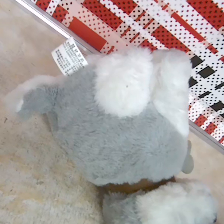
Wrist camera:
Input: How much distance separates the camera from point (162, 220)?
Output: ~0.232 m
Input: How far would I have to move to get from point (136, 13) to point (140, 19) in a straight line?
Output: ~0.011 m
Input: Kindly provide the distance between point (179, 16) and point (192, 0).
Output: ~0.027 m
